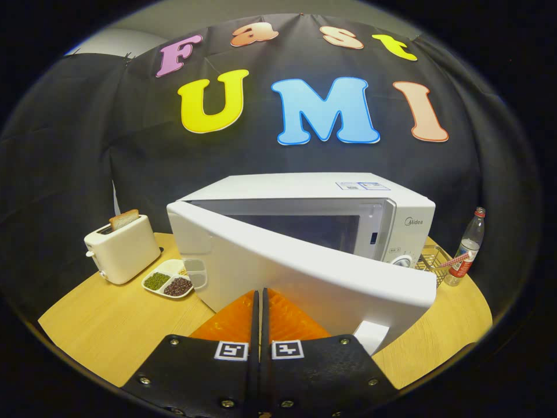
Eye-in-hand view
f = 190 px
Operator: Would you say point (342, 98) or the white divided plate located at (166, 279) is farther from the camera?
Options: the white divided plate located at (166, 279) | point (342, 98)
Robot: point (342, 98)
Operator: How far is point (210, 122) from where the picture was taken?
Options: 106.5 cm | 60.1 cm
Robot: 60.1 cm
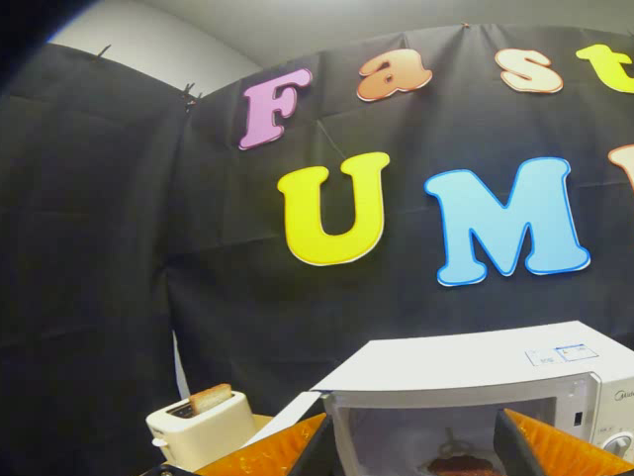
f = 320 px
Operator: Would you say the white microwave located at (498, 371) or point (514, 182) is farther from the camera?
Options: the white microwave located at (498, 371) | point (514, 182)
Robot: point (514, 182)
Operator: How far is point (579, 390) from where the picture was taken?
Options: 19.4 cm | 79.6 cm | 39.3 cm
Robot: 19.4 cm
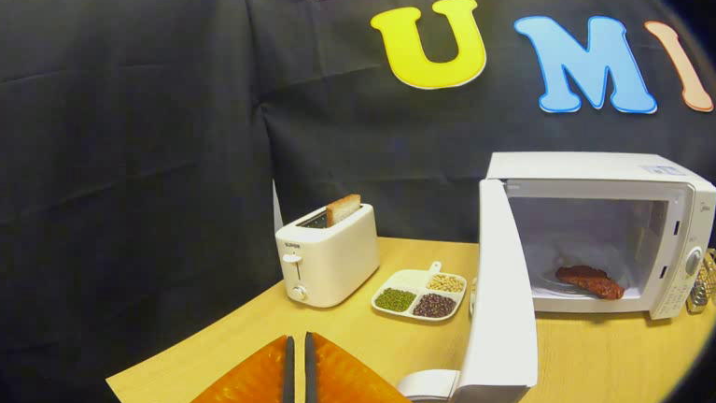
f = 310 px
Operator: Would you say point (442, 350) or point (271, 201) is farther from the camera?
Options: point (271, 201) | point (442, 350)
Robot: point (271, 201)
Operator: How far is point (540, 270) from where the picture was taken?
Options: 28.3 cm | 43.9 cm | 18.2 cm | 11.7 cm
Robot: 43.9 cm
